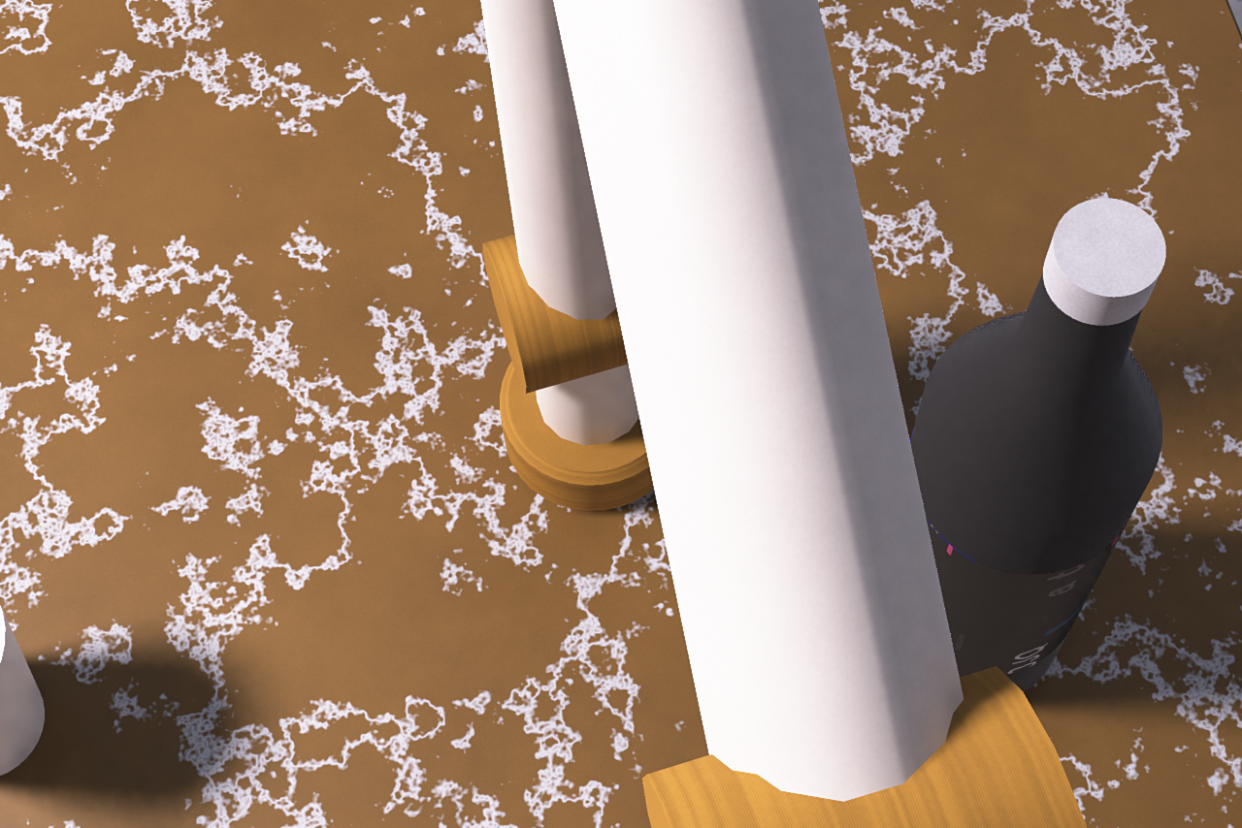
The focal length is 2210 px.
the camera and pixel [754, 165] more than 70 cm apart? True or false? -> false
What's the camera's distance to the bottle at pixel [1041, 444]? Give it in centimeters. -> 65.6 cm
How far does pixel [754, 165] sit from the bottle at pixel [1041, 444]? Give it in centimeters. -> 33.6 cm
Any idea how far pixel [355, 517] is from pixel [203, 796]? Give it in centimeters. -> 12.5 cm
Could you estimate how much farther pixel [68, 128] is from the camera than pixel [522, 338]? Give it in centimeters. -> 20.1 cm
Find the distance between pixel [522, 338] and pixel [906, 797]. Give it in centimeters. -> 43.9 cm
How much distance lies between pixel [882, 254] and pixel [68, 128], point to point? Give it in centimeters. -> 35.6 cm
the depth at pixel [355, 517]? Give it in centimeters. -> 88.6 cm
